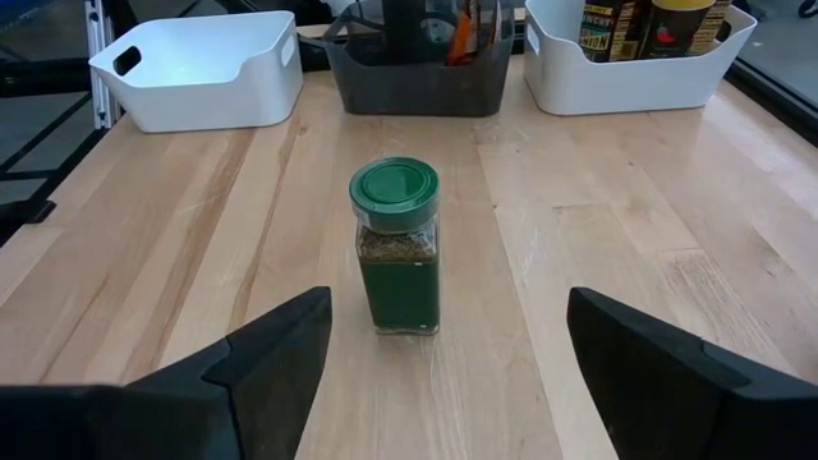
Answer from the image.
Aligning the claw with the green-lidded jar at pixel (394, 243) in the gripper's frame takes 19 mm left and 22 mm down.
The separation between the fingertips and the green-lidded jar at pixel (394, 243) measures 100 mm.
